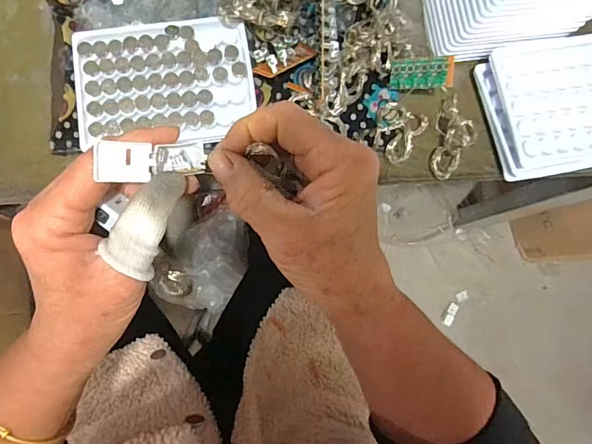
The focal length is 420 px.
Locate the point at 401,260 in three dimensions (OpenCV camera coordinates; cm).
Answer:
(23.9, 9.2, 103.5)

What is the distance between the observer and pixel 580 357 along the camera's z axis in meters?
1.090

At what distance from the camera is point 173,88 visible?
0.997 feet

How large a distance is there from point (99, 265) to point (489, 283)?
1.047m

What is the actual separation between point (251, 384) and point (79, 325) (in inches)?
7.59

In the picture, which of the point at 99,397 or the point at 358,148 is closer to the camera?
the point at 358,148

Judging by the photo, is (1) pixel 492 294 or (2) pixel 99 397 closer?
(2) pixel 99 397

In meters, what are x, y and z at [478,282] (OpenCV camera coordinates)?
(0.426, 0.144, 1.076)

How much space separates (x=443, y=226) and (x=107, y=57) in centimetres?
92.7

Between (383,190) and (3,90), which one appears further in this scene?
(383,190)

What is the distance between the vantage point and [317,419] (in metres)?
0.380

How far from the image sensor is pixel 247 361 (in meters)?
0.381

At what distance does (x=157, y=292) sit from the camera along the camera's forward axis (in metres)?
0.863

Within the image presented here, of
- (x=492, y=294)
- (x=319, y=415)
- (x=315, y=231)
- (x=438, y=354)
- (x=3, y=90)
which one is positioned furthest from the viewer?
(x=492, y=294)

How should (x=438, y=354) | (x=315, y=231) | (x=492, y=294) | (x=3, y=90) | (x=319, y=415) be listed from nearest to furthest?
1. (x=315, y=231)
2. (x=438, y=354)
3. (x=3, y=90)
4. (x=319, y=415)
5. (x=492, y=294)

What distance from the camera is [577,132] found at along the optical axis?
34.4 centimetres

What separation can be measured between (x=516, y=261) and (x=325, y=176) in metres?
1.020

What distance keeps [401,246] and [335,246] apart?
2.879ft

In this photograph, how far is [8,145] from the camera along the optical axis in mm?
301

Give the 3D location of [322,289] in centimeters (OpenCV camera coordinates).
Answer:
(1.2, 3.4, 21.6)

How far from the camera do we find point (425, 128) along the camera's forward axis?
343mm

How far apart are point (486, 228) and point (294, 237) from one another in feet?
3.240

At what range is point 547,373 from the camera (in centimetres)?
106.9
